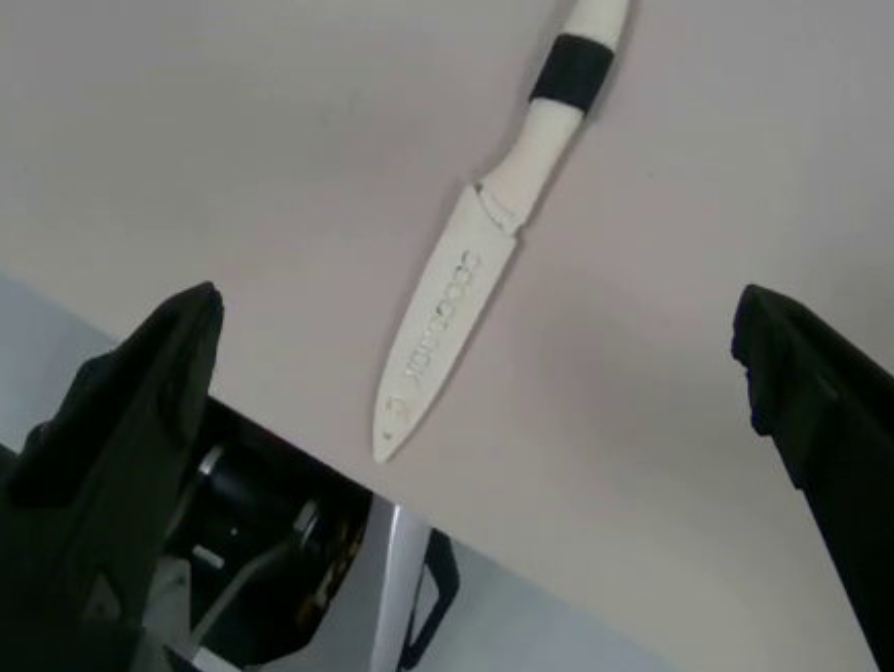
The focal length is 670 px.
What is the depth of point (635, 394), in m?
0.25
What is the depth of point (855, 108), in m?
0.23
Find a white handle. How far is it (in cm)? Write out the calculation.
Position in the image: (573, 73)
Edge pixels: (535, 86), (584, 112)
Span in the image = √((584 − 535)² + (112 − 86)²) = 55 px
Actual span ≈ 2.0 cm
Depth = focal length × actual span / span in the image = 670 × 2.0 / 55 = 24.4 cm
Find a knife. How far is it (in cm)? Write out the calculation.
Position in the image: (495, 205)
Edge pixels: (463, 196), (519, 226)
Span in the image = √((519 − 463)² + (226 − 196)²) = 64 px
Actual span ≈ 2.4 cm
Depth = focal length × actual span / span in the image = 670 × 2.4 / 64 = 25.1 cm
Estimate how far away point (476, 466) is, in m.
0.26
